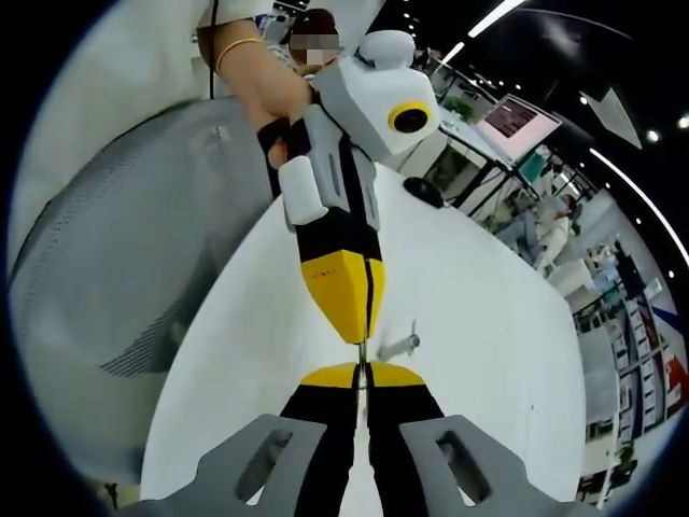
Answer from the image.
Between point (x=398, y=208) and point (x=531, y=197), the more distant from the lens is point (x=531, y=197).
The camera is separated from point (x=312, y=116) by 10.0 cm.
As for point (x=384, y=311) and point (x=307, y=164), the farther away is point (x=384, y=311).
